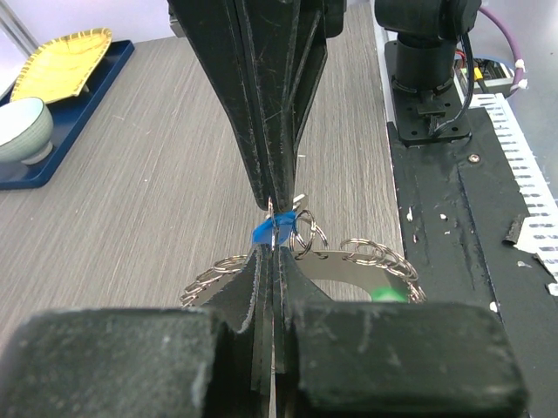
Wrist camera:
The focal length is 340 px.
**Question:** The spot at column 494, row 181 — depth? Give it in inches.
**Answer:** Looks like 12.3 in.

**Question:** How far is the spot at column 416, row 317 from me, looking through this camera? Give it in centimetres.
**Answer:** Around 3.4 cm.

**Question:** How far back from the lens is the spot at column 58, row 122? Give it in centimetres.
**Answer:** About 54.1 cm.

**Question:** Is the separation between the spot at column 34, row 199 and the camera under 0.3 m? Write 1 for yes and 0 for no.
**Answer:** 0

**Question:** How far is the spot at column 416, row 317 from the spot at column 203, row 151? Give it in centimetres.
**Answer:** approx 41.9 cm

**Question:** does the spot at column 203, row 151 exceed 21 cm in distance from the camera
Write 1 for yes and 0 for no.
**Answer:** 1

